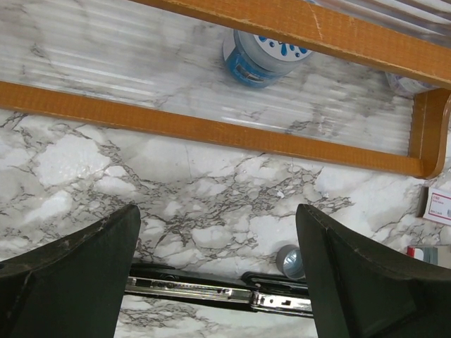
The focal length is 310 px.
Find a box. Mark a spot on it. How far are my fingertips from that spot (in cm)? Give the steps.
Where the fingertips would meet: at (219, 211), depth ≈ 14.9 cm
Box: at (443, 209), depth ≈ 37.2 cm
Ahead = object depth - fingertip depth = 37.2 - 14.9 = 22.3 cm
Right of the fingertips ≈ 26.5 cm
Down from the fingertips ≈ 2.7 cm
Straight-line distance = √(ahead² + right² + down²) = √(22.3² + 26.5² + 2.7²) = 34.7 cm
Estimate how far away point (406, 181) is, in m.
0.368
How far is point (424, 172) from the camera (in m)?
0.340
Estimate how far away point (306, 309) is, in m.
0.303
